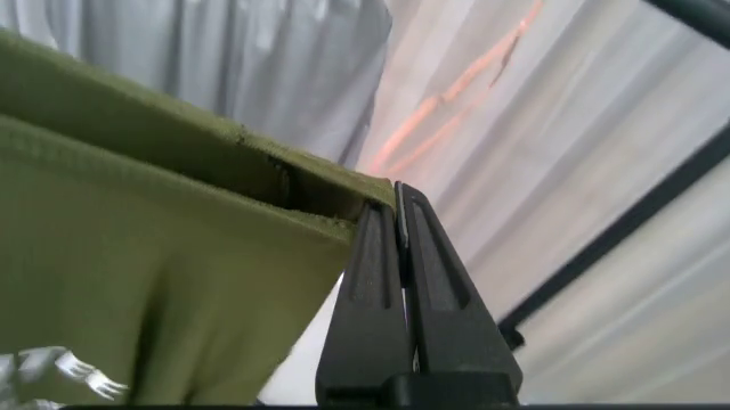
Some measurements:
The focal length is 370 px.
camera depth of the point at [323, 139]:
57.7 cm.
